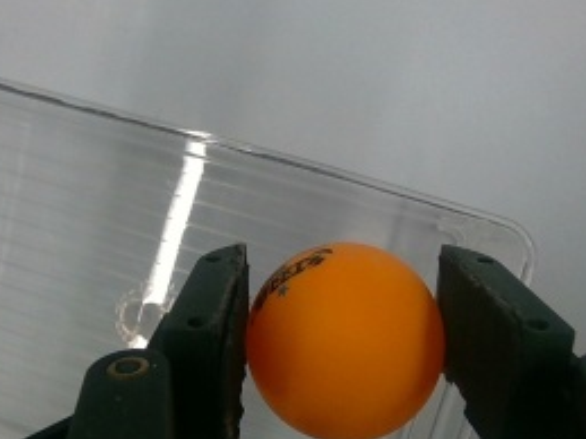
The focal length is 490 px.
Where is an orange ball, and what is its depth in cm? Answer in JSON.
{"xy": [342, 342], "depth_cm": 7.3}
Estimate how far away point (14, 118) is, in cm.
22.5
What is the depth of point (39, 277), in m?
0.230
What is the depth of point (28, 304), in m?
0.233
